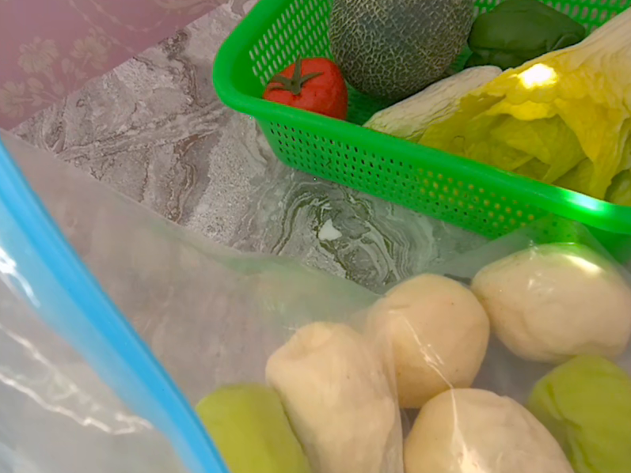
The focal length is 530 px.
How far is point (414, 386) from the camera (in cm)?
31.8
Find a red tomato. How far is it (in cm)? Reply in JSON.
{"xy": [309, 85], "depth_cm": 45.0}
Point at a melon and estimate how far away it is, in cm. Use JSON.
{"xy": [399, 22], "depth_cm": 41.6}
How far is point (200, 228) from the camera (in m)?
0.492
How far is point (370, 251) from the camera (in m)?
0.434
